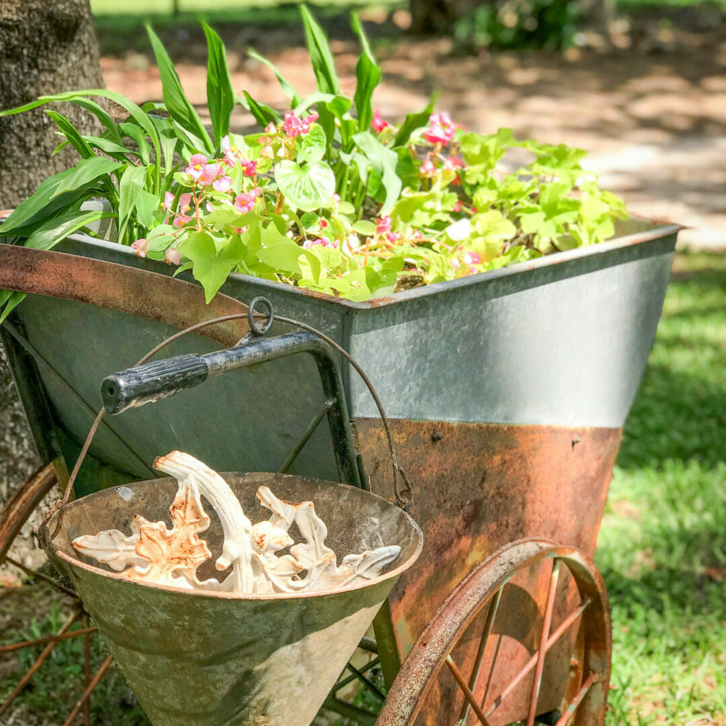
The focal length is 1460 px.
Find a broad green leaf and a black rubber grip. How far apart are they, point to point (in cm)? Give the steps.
Broad green leaf: pixel (178, 96), depth: about 146.6 cm
Black rubber grip: pixel (152, 382), depth: about 110.6 cm
Difference across the image: about 28.4 cm
Depth difference = 146.6 - 110.6 = 36.0 cm
Total distance = sqrt(difference across the image^2 + depth difference^2) = sqrt(28.4^2 + 36.0^2) = 45.9 cm
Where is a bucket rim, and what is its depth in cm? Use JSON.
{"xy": [232, 596], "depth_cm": 108.7}
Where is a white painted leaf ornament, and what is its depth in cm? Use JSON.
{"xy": [238, 546], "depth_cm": 119.0}
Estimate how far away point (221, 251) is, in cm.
127.4
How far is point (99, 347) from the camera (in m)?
1.402
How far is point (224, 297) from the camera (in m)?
1.266
